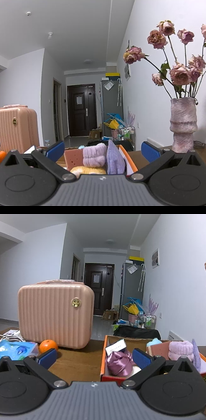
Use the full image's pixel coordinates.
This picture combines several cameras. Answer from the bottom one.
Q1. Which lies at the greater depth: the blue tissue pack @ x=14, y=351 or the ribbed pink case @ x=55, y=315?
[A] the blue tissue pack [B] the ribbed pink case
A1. [B]

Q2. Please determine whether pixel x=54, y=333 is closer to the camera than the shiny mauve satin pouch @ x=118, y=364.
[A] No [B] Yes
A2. [A]

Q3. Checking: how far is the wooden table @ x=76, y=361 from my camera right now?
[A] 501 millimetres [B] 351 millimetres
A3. [B]

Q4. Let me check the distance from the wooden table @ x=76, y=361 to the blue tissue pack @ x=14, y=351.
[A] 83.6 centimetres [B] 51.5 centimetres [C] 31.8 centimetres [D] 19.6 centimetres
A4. [D]

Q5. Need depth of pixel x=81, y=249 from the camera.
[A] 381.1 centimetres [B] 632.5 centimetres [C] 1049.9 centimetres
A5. [A]

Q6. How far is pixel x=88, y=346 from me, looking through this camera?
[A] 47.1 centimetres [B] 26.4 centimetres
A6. [A]

